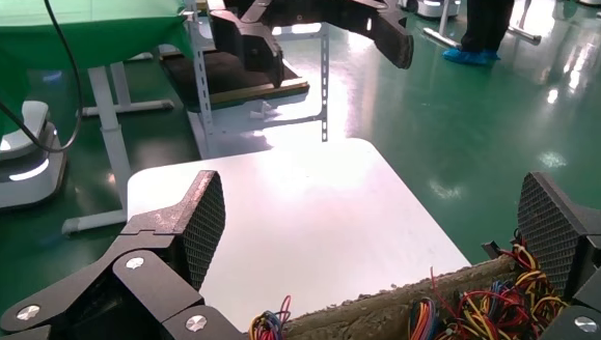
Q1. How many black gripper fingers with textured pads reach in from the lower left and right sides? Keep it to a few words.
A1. Two gripper fingers.

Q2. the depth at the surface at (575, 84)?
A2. around 2.76 m

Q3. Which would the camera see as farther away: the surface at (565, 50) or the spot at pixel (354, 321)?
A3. the surface at (565, 50)

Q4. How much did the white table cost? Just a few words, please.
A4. Can't tell from the photo.

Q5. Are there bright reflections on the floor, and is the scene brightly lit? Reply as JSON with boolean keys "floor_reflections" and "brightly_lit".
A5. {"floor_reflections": true, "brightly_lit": true}

